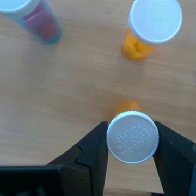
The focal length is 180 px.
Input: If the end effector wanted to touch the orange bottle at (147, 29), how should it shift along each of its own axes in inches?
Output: Right 0.2 inches, then up 2.2 inches, then back 0.1 inches.
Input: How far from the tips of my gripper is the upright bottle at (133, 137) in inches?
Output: Around 0.8 inches.
